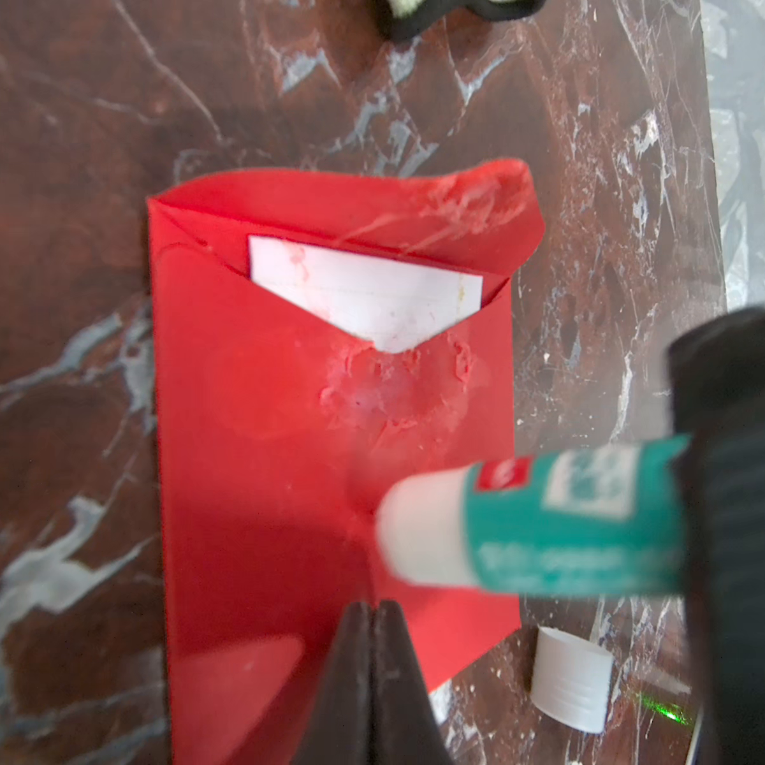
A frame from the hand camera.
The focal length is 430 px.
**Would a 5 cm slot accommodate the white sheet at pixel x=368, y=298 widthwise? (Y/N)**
Y.

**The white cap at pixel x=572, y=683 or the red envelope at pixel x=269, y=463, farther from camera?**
The white cap.

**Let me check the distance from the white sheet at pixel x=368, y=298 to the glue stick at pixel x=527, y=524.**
Approximately 5.7 cm.

